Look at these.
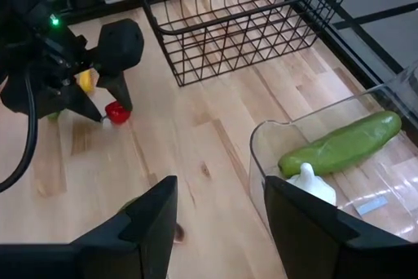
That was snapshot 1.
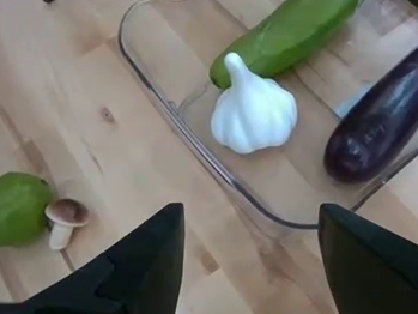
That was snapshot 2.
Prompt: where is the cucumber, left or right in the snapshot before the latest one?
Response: right

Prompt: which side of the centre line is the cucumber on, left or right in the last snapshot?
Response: right

